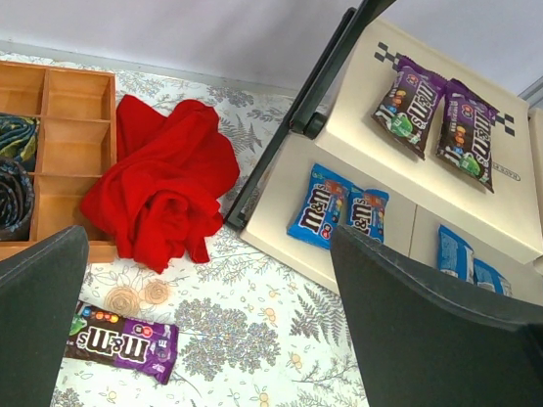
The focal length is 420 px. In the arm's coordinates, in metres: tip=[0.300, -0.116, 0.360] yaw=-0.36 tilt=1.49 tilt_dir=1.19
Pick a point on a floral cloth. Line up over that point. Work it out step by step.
Floral cloth: at (242, 296)
Going straight down, the gripper lands at: (108, 386)
Error right in the image ≈ 0.146 m
Error up in the image ≈ 0.107 m
Image right, in the arm's axes = (cos(yaw), sin(yaw)) = (cos(-0.36), sin(-0.36)) = (0.936, -0.352)
Image up, in the arm's axes = (-sin(yaw), cos(yaw)) = (0.352, 0.936)
Move = error right · image right + error up · image up = 0.146 · (0.936, -0.352) + 0.107 · (0.352, 0.936) = (0.174, 0.049) m
Goal = tip + move = (0.300, -0.116) + (0.174, 0.049) = (0.474, -0.067) m
Distance to move = √(0.174² + 0.049²) = 0.181 m
Lined up before the move (within 0.02 m)? 0.181 ≥ 0.02, so no
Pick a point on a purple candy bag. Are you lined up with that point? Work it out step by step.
Purple candy bag: at (115, 340)
Going straight down, the gripper lands at: (108, 386)
Error right in the image ≈ -0.001 m
Error up in the image ≈ 0.039 m
Image right, in the arm's axes = (cos(yaw), sin(yaw)) = (cos(-0.36), sin(-0.36)) = (0.936, -0.352)
Image up, in the arm's axes = (-sin(yaw), cos(yaw)) = (0.352, 0.936)
Move = error right · image right + error up · image up = -0.001 · (0.936, -0.352) + 0.039 · (0.352, 0.936) = (0.013, 0.037) m
Goal = tip + move = (0.300, -0.116) + (0.013, 0.037) = (0.313, -0.079) m
Distance to move = √(0.013² + 0.037²) = 0.039 m
Lined up (within 0.02 m)? 0.039 ≥ 0.02, so no
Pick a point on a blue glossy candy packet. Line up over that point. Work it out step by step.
Blue glossy candy packet: at (317, 220)
Going straight down, the gripper lands at: (108, 386)
Error right in the image ≈ 0.235 m
Error up in the image ≈ 0.203 m
Image right, in the arm's axes = (cos(yaw), sin(yaw)) = (cos(-0.36), sin(-0.36)) = (0.936, -0.352)
Image up, in the arm's axes = (-sin(yaw), cos(yaw)) = (0.352, 0.936)
Move = error right · image right + error up · image up = 0.235 · (0.936, -0.352) + 0.203 · (0.352, 0.936) = (0.291, 0.107) m
Goal = tip + move = (0.300, -0.116) + (0.291, 0.107) = (0.591, -0.009) m
Distance to move = √(0.291² + 0.107²) = 0.310 m
Lined up before the move (within 0.02 m)? 0.310 ≥ 0.02, so no
